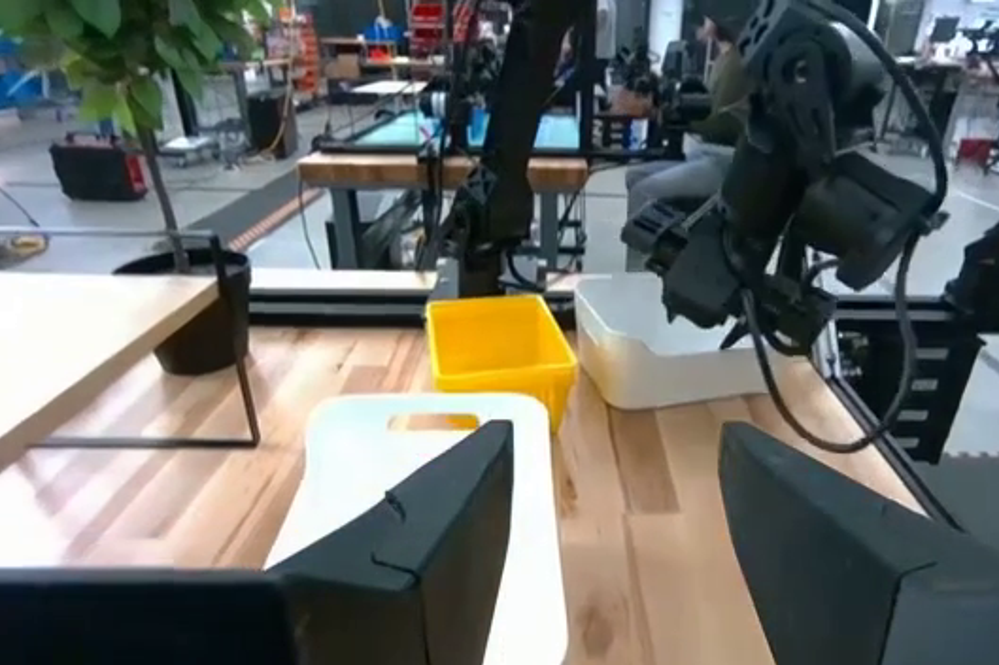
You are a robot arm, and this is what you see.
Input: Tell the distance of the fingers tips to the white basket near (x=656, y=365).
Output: 45cm
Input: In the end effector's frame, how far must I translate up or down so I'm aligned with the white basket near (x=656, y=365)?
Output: down by 15cm
